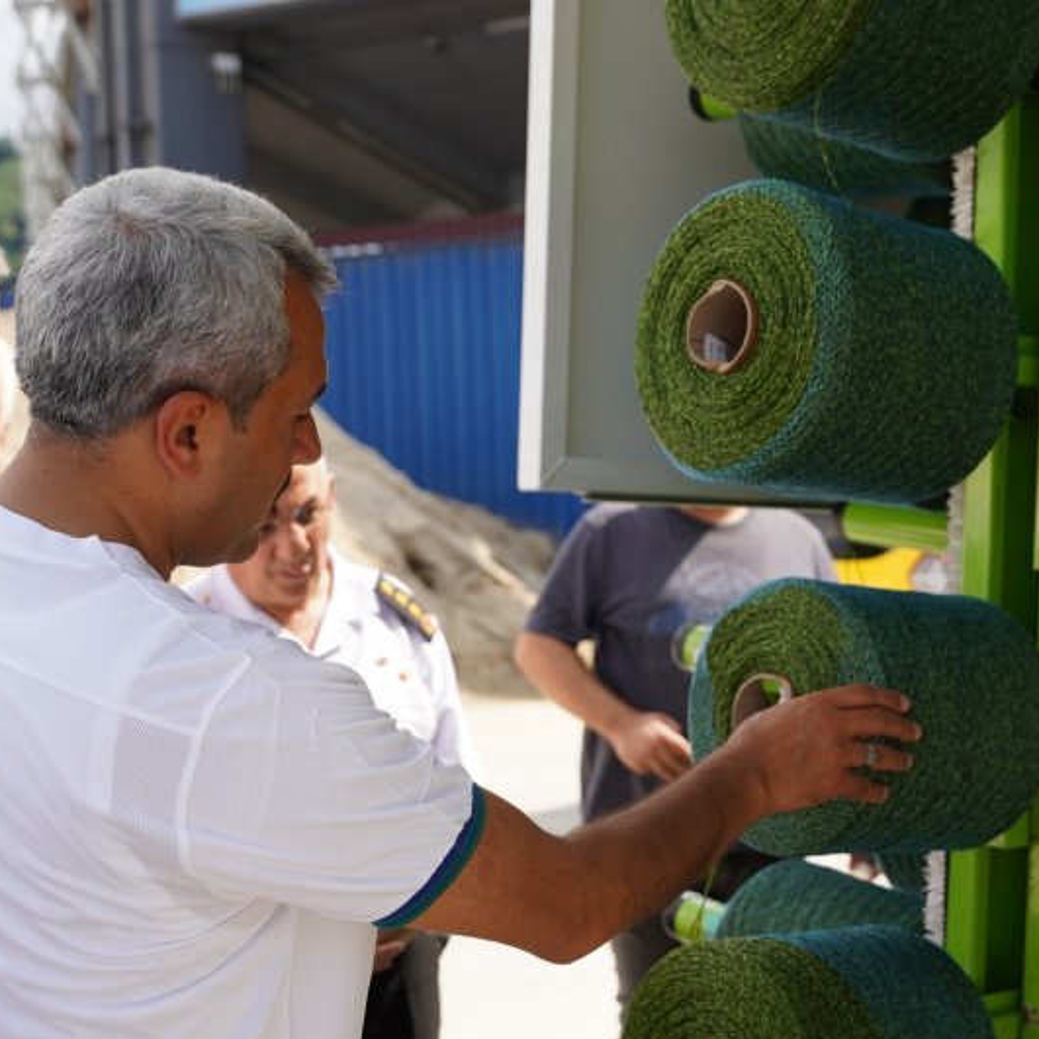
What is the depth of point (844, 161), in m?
2.426
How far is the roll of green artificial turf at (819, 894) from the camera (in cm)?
248.4
